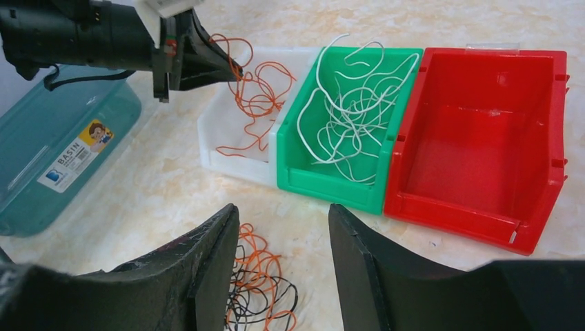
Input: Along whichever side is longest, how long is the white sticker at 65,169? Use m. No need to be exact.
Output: 0.12
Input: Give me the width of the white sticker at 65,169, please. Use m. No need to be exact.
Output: 0.04
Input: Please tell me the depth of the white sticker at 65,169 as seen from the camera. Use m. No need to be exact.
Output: 0.47
